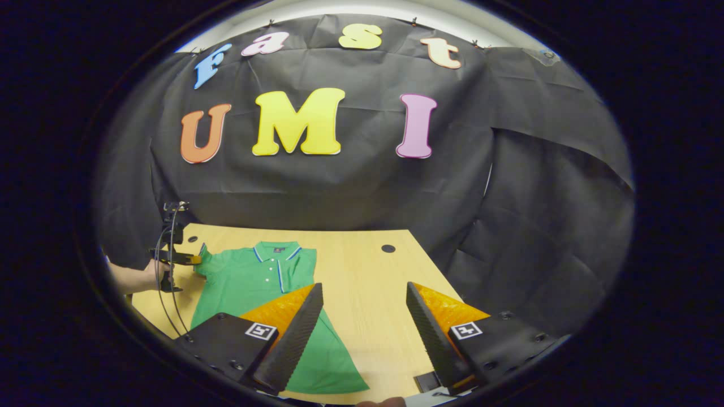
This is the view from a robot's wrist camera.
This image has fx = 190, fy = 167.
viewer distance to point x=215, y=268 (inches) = 16.2
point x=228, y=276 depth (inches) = 15.7
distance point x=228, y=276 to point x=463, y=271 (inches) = 43.1
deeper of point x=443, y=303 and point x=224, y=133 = point x=224, y=133
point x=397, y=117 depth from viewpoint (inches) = 24.7
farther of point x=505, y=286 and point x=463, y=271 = point x=463, y=271
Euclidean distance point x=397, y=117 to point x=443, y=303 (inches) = 28.4
